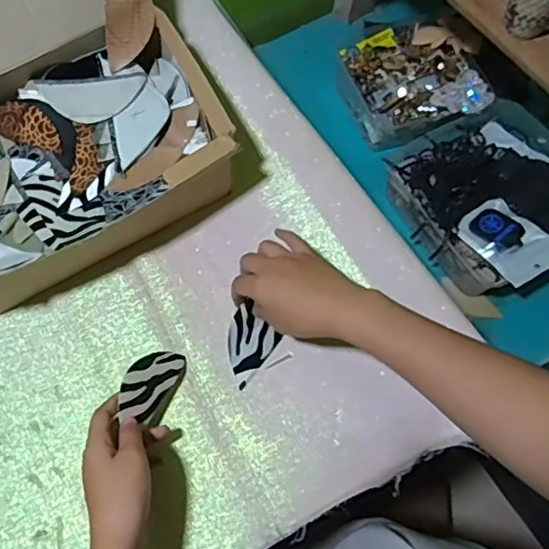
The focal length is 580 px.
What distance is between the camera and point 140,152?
1.886 ft

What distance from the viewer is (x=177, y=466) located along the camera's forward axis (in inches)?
20.76

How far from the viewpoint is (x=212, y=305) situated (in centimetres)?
58.2

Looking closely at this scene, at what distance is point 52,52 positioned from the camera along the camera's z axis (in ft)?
1.846

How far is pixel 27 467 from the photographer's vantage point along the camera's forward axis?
1.673 feet

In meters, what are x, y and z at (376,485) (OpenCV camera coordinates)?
(0.082, 0.181, 0.545)

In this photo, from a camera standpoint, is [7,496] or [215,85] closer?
[7,496]

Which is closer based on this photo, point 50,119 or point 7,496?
point 7,496

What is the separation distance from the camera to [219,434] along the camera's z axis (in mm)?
539

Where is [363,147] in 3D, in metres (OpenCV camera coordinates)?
(0.113, -0.171, 0.793)

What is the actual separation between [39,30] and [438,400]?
48.9 centimetres

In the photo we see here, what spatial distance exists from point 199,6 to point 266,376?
0.453 meters

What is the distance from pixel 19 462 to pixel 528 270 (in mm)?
550

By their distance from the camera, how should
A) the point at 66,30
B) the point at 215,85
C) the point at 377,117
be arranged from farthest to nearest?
the point at 377,117 > the point at 215,85 > the point at 66,30

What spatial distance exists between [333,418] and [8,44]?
0.479 metres

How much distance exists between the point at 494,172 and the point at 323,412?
1.211 ft

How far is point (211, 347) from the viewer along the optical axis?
0.566 m

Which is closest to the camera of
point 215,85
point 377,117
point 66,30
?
point 66,30

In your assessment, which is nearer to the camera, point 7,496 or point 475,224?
point 7,496

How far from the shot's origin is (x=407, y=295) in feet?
1.933

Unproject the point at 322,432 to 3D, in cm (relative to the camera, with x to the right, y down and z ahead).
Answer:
(3.8, 13.9, 54.9)

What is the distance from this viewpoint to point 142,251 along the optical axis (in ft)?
1.952

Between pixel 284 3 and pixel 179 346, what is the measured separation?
0.564m
